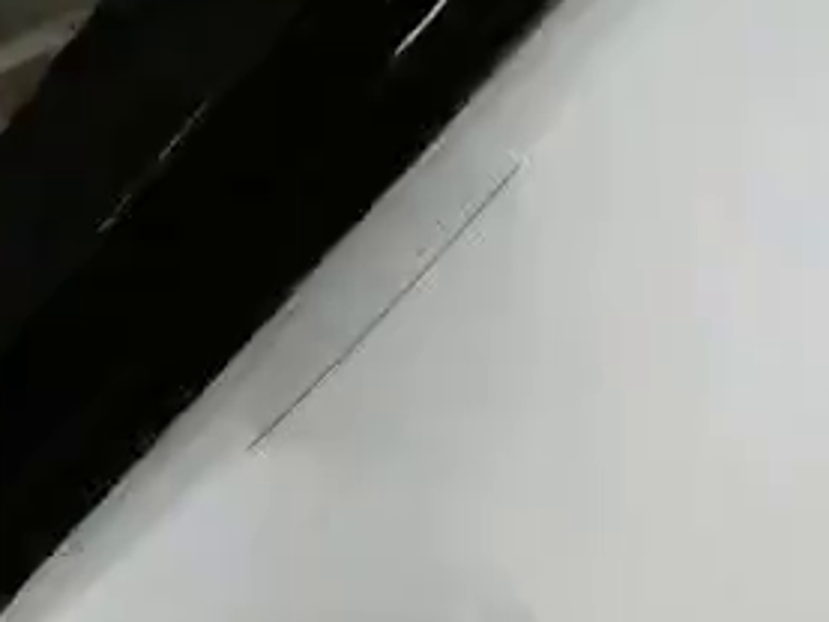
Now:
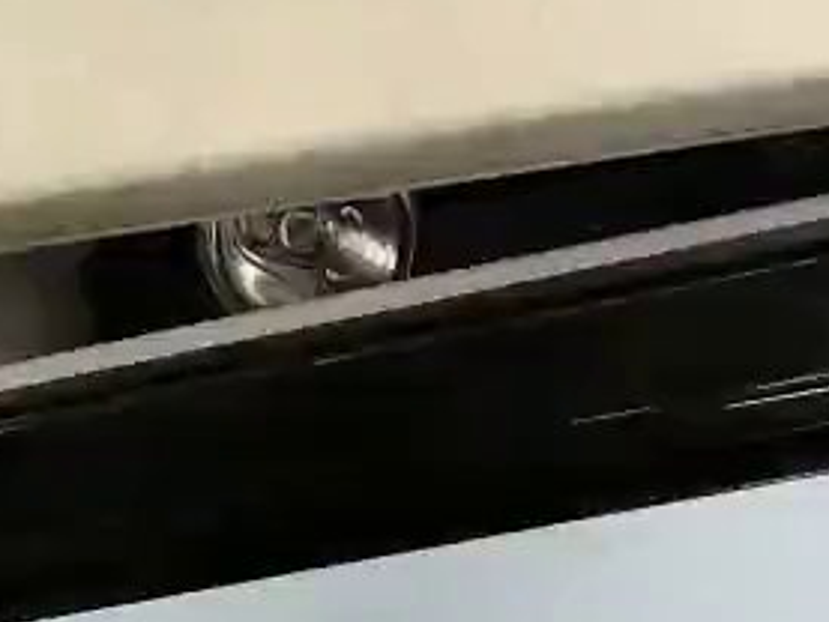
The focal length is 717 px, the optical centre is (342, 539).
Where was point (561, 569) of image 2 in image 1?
[476, 399]
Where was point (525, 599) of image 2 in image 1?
[446, 438]
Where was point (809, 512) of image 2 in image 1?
[723, 280]
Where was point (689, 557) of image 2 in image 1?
[606, 357]
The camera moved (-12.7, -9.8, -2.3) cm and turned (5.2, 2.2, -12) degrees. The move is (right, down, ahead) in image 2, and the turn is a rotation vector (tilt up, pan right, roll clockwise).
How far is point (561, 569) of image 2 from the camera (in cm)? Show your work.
In image 1: (476, 399)
Lens distortion: small
Without the rotation = (476, 399) rotated by (-5.2, -2.2, 12) degrees = (465, 493)
Shift in x = 465 - 561 = -96 px
Pixels from centre = 465 - 342 = 123 px
Depth = (focal length × move right - pixels from centre × move ahead) / shift = (717 × (-12.7) - 123 × (-2.3)) / (-96) = (-9105.9 - (-282.9)) / (-96) = -8823 / (-96) = 91.9 cm
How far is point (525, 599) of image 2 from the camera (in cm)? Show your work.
In image 1: (446, 438)
Lens distortion: small
Without the rotation = (446, 438) rotated by (-5.2, -2.2, 12) degrees = (429, 524)
Shift in x = 429 - 525 = -96 px
Pixels from centre = 429 - 342 = 87 px
Depth = (focal length × move right - pixels from centre × move ahead) / shift = (717 × (-12.7) - 87 × (-2.3)) / (-96) = (-9105.9 - (-200.1)) / (-96) = -8905.8 / (-96) = 92.8 cm
